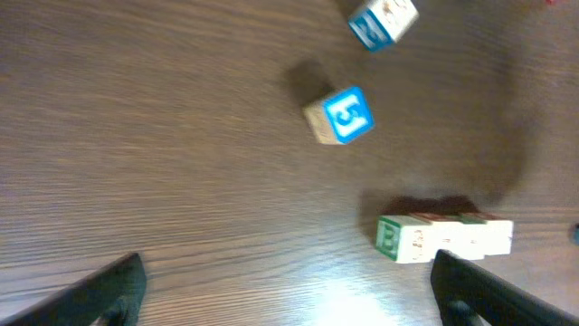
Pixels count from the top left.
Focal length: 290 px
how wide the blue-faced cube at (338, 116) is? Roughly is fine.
0.04 metres
